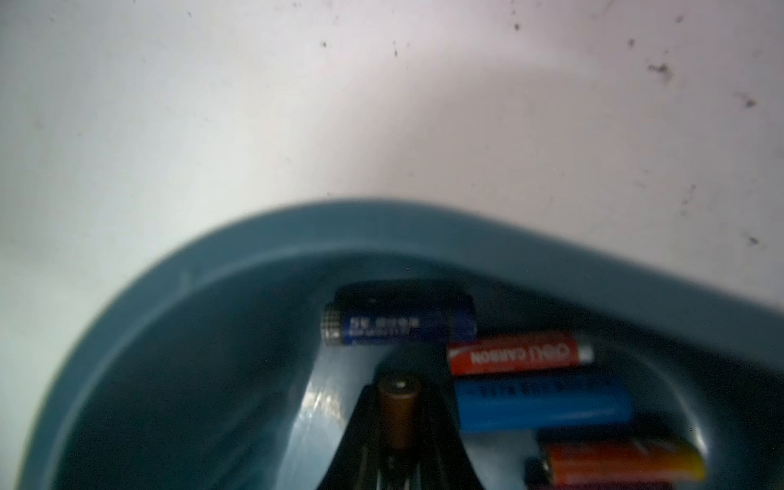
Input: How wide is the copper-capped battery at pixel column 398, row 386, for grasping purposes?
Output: About 0.011 metres across.
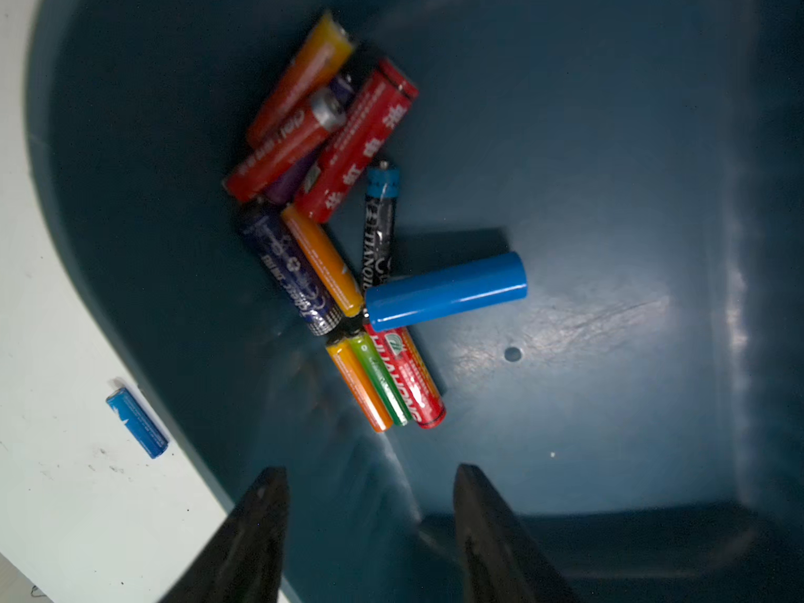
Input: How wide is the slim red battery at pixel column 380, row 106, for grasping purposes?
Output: About 0.012 metres across.
